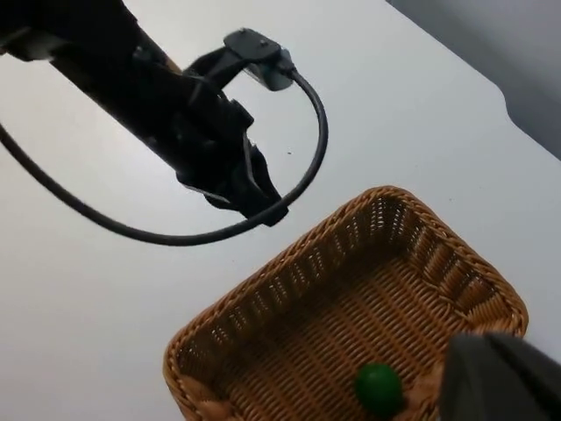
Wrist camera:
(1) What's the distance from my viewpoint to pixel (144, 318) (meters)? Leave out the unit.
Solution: 0.553
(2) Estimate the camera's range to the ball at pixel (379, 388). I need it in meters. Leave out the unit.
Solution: 0.456
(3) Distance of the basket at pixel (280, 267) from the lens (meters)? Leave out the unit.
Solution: 0.502
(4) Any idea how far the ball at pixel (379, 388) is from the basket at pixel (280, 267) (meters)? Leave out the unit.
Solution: 0.137
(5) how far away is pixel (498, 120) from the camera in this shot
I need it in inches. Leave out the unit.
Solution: 25.3
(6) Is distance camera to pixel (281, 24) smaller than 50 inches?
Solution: yep
